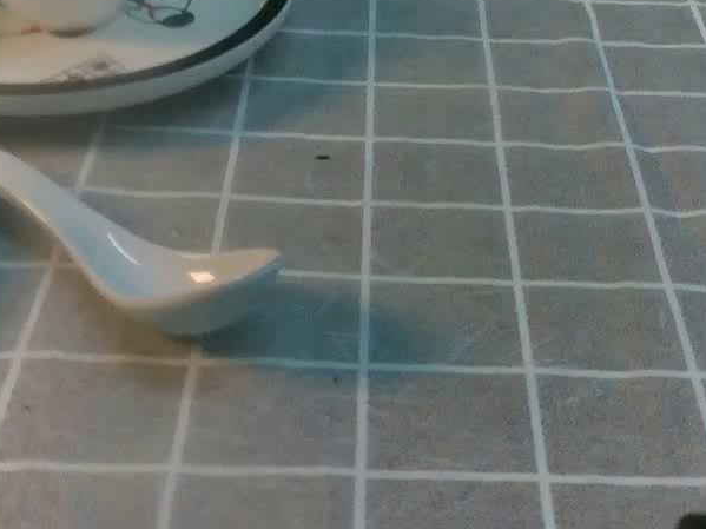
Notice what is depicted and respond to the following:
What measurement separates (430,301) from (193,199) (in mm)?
92

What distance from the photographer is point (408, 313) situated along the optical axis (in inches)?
12.85

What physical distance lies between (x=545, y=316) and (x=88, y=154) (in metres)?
0.172

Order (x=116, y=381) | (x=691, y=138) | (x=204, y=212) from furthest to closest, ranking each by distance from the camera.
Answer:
(x=691, y=138) > (x=204, y=212) > (x=116, y=381)

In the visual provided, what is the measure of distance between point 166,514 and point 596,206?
0.604ft

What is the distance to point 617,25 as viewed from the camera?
1.531 feet

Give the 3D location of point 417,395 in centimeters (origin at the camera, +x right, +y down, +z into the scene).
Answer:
(1.8, 3.7, 30.1)

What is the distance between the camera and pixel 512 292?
0.334 meters

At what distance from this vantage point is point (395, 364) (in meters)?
0.310

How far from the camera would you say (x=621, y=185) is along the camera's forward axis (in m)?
0.379

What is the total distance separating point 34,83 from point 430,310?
0.529 feet

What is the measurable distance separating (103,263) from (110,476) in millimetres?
69

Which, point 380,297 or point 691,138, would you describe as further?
point 691,138

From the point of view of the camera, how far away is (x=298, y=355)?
31.2 cm

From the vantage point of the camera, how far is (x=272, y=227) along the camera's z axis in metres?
0.358

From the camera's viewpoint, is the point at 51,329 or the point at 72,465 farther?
the point at 51,329

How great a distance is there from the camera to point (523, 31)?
0.461m

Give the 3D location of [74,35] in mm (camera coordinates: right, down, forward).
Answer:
(-109, -90, 438)

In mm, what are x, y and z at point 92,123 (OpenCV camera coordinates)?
(-94, -51, 402)

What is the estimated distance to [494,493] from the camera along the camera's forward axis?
0.275m

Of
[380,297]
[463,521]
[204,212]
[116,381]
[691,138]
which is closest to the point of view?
[463,521]

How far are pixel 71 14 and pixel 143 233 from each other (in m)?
0.123

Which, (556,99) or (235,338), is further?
(556,99)
